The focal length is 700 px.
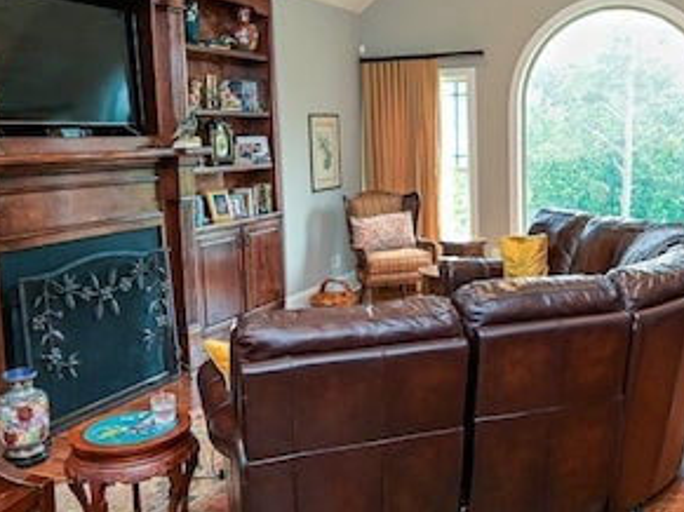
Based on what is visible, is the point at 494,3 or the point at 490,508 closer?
the point at 490,508

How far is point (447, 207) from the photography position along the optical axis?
21.6 feet

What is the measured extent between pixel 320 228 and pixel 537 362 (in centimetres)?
427

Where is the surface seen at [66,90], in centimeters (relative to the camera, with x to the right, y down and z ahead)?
(-146, -92, 394)

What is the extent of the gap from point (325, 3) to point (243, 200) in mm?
2014

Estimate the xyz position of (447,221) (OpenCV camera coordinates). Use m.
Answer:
(1.03, -0.34, 6.62)

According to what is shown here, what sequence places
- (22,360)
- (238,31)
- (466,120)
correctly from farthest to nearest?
(466,120), (238,31), (22,360)

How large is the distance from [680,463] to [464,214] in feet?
12.7

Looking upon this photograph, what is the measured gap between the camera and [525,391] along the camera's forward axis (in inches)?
90.3

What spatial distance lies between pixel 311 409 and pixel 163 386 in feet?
8.51

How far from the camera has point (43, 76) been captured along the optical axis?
3807mm

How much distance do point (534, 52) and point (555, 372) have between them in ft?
14.3

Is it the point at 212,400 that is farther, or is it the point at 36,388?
the point at 36,388

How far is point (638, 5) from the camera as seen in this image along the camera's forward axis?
17.8ft

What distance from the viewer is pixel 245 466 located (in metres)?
2.22

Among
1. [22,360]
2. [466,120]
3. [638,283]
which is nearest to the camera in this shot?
[638,283]

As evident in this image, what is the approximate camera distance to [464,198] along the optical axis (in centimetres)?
654

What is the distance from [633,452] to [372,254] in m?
3.50

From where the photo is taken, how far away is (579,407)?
2.36 meters

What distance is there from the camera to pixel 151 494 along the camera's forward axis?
324cm

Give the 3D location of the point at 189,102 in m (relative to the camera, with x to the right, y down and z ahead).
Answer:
(-1.02, -1.07, 4.90)

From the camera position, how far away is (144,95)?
4384 mm
